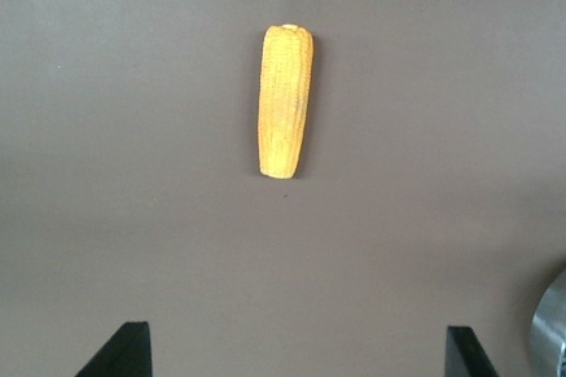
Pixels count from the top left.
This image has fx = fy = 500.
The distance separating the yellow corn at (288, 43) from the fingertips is 36.5 cm.
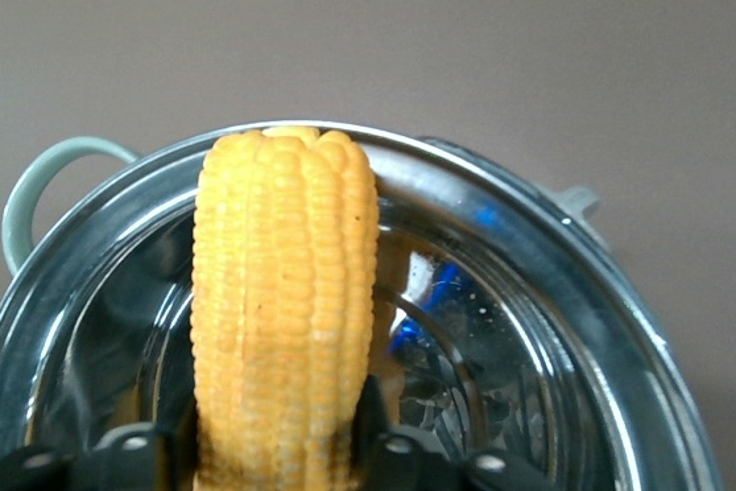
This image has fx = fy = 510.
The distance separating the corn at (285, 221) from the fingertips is 7.1 cm.
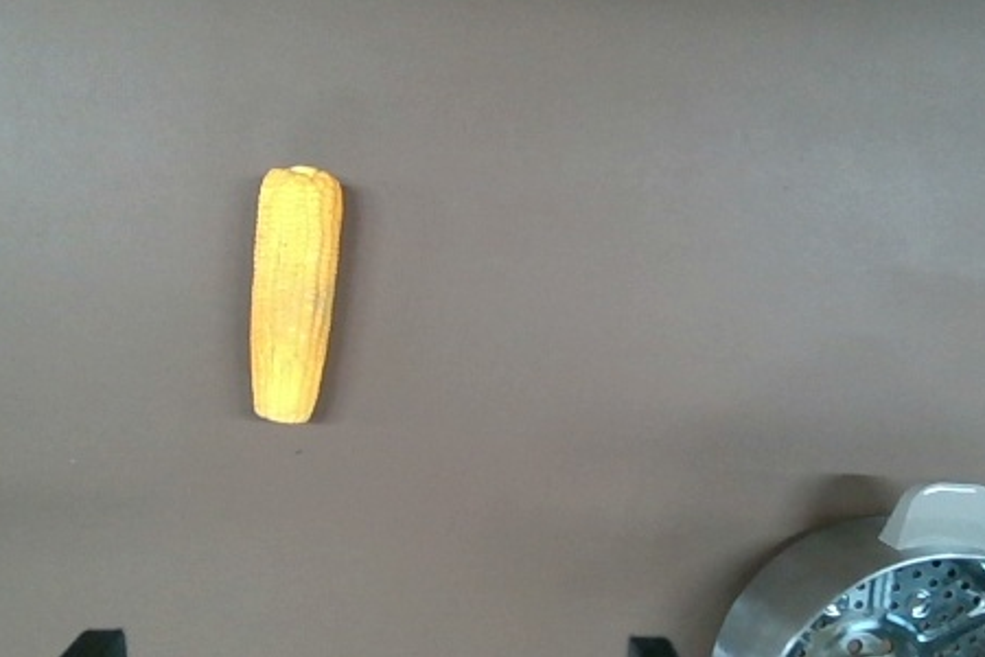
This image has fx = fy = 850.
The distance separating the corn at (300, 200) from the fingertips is 36.7 cm.
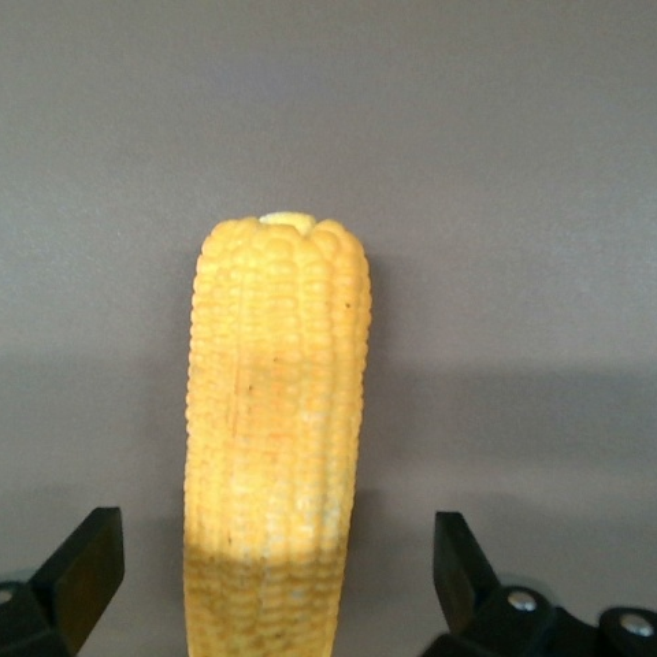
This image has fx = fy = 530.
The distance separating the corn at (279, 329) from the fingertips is 6.8 cm.
